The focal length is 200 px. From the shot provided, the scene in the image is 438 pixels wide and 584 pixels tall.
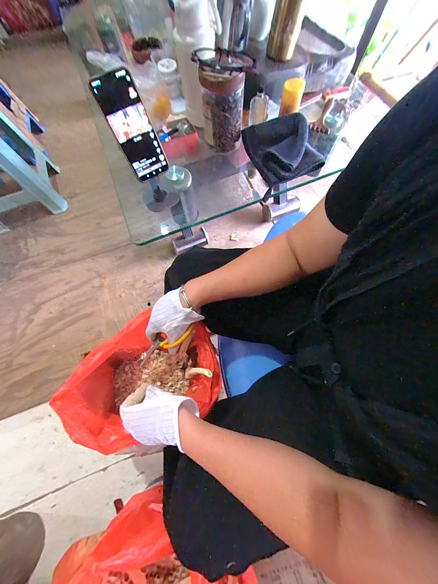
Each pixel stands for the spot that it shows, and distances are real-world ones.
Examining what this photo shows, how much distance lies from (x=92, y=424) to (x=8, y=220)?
3.722ft

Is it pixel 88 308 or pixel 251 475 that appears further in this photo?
pixel 88 308

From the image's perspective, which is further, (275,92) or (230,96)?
(275,92)

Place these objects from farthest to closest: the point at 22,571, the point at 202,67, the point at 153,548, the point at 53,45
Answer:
the point at 53,45 > the point at 22,571 > the point at 202,67 > the point at 153,548

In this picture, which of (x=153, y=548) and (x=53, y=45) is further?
(x=53, y=45)

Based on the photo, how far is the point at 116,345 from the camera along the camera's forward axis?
0.427 metres

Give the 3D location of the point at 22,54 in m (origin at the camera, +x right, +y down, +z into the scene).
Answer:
(-1.000, -1.204, 1.036)

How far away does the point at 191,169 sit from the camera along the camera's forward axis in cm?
81.3

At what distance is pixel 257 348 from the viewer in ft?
1.701

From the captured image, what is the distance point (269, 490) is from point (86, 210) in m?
1.315

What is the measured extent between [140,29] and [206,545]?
1342mm

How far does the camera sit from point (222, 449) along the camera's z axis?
287 mm

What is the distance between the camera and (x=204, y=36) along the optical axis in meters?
0.446

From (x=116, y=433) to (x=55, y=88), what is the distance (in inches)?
70.14

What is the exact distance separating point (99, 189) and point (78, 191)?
0.460ft

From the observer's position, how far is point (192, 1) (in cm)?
38.5

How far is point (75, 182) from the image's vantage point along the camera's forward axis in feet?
3.757

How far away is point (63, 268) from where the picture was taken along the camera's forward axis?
932mm

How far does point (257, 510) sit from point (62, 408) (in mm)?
343

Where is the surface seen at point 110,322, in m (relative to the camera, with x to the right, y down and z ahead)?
(-0.463, 0.128, 0.866)

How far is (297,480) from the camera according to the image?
0.253 m

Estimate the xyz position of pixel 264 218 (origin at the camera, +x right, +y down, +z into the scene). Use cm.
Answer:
(22.2, -35.5, 98.9)

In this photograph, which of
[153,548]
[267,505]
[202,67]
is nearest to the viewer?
[267,505]
